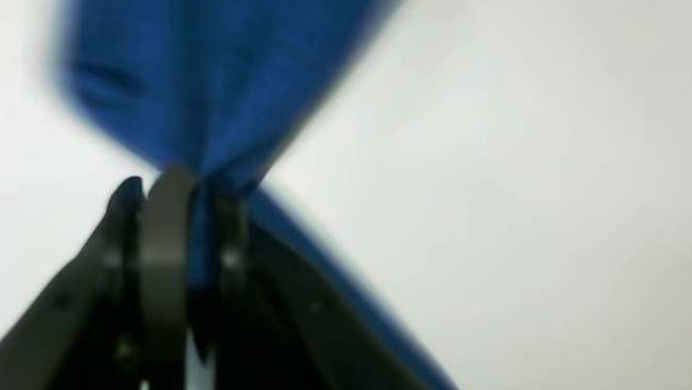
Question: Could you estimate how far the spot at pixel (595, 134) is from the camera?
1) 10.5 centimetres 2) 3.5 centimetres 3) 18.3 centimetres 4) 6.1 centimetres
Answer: 3

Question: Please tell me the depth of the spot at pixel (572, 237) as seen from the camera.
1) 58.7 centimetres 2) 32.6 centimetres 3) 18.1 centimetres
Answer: 3

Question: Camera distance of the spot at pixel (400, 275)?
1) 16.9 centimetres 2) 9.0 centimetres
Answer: 1

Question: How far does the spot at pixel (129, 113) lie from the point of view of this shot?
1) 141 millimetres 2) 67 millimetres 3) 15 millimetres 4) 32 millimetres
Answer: 1

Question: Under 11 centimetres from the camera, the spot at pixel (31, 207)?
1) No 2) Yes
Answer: 1

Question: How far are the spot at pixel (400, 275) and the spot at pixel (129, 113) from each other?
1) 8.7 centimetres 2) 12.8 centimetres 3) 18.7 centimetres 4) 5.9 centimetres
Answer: 1

